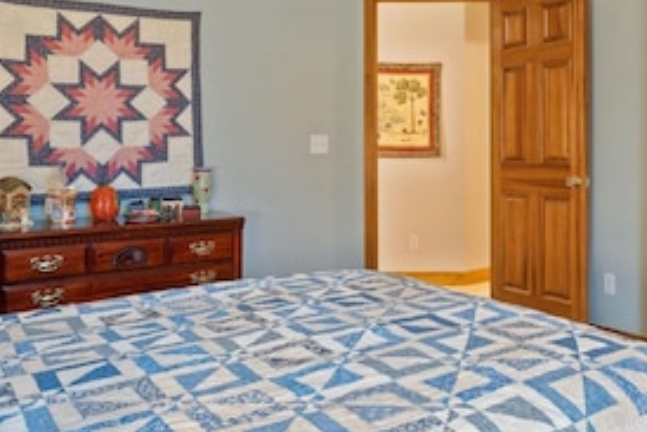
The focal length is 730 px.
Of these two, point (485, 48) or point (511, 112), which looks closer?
point (511, 112)

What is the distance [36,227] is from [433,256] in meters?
3.42

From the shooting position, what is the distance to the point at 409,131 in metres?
6.17

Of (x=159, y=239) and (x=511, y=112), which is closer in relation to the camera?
(x=159, y=239)

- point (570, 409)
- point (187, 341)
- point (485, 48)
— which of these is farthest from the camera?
point (485, 48)

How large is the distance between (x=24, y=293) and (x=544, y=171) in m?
2.70

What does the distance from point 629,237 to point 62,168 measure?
9.64ft

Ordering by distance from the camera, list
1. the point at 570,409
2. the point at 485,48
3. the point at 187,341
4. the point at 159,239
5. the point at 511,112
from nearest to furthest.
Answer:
1. the point at 570,409
2. the point at 187,341
3. the point at 159,239
4. the point at 511,112
5. the point at 485,48

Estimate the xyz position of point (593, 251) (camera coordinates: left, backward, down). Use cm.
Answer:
(-159, -412, 22)

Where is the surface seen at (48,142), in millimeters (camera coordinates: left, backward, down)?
(1252, -3788, -365)

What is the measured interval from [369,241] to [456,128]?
71.7 inches

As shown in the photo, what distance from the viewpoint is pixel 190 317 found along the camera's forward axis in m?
2.21

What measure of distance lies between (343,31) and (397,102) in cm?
171

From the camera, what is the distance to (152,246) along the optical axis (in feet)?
11.9

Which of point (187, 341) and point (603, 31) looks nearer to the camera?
point (187, 341)

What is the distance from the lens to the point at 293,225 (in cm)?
449

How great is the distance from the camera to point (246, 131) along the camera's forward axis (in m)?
4.30

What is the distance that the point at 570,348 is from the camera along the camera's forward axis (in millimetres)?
1679

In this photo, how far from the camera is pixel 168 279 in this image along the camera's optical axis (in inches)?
144

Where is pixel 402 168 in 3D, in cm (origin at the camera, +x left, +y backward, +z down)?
(-70, -623, -40)

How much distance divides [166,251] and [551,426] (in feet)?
8.45

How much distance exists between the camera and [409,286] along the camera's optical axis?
2457 mm

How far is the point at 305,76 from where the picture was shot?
4476mm
